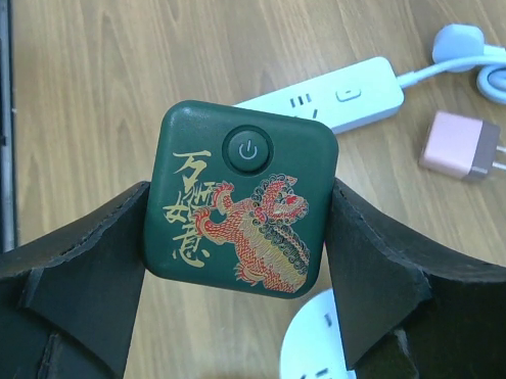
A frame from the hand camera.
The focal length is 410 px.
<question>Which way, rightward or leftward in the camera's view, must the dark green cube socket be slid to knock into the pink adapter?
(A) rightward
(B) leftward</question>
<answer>A</answer>
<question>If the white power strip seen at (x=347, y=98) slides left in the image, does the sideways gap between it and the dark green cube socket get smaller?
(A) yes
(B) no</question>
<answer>A</answer>
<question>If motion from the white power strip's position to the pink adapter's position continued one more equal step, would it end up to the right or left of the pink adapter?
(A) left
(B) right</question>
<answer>B</answer>
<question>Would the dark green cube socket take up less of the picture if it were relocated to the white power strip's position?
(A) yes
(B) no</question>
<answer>A</answer>
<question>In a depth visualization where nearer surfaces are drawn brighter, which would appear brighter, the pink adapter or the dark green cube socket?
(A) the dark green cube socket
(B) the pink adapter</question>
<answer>A</answer>
